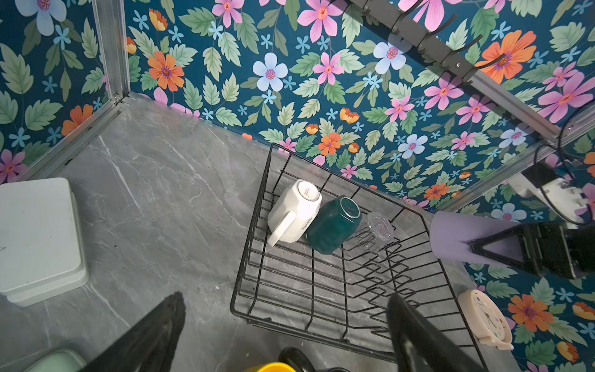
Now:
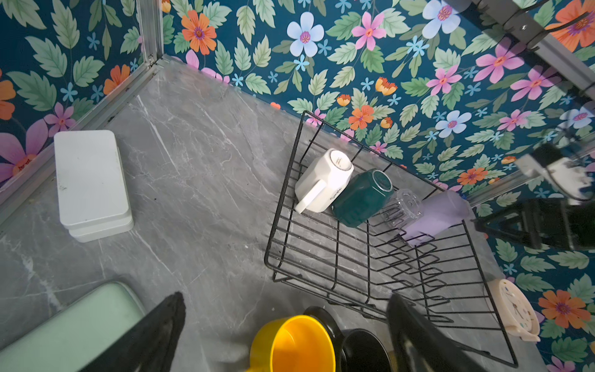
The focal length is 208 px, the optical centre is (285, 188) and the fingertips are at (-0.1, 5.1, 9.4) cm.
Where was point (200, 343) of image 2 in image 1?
out of view
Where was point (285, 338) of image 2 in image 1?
out of view
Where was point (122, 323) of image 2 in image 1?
out of view
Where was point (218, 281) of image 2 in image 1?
[185, 331]
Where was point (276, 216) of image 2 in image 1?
[244, 254]
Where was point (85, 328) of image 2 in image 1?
out of view
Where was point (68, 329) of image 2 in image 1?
out of view
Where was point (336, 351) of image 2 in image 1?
out of view
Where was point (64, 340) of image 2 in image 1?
out of view
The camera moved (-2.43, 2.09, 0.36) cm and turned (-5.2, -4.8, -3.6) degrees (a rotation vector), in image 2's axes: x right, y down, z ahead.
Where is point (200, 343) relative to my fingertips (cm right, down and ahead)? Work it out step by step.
Match in image 1: out of view, so can't triangulate
Depth by eye ≈ 27.9 cm
Right of the camera ≈ -11.4 cm
Down from the camera ≈ 19.5 cm
From the fingertips = (right, down, depth) - fingertips = (-11.4, 19.5, 27.9) - (-0.1, 5.1, 9.4) = (-11.3, 14.4, 18.5) cm
Would the fingertips close on that exact spot? no
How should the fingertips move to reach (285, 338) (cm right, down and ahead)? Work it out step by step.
Match in image 1: out of view, so can't triangulate
Depth by eye ≈ 30.6 cm
Right of the camera ≈ 0.1 cm
Down from the camera ≈ 20.7 cm
From the fingertips = (right, down, depth) - fingertips = (0.1, 20.7, 30.6) - (-0.1, 5.1, 9.4) = (0.2, 15.6, 21.2) cm
Would the fingertips close on that exact spot? no
